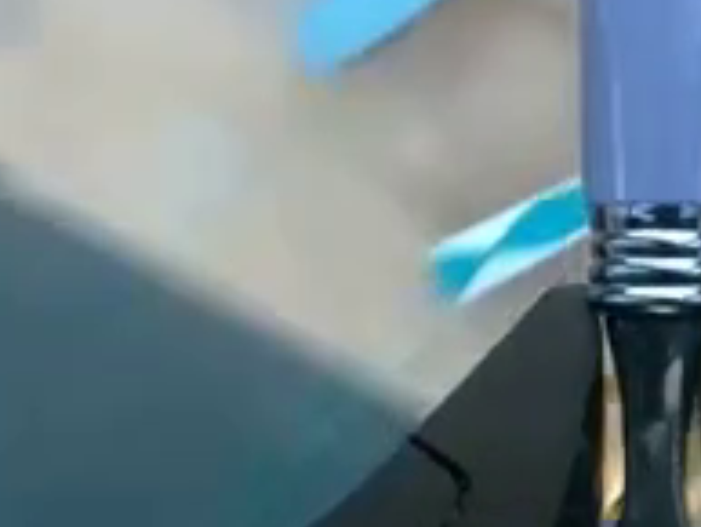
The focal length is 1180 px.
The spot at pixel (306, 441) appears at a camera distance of 33 cm.
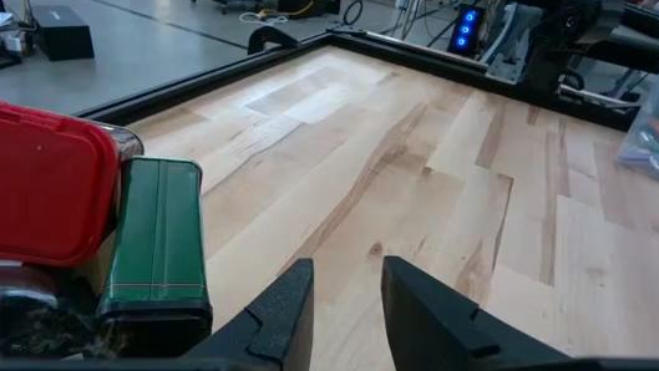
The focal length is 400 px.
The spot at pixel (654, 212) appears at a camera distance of 43 cm.
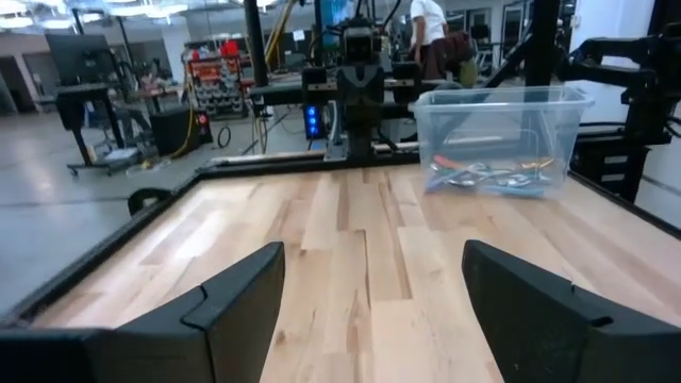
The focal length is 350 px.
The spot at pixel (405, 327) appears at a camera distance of 31 cm.
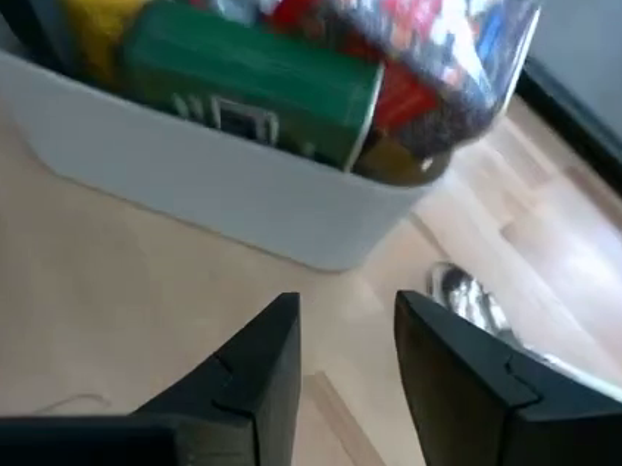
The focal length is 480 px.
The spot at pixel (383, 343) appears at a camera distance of 22 cm.
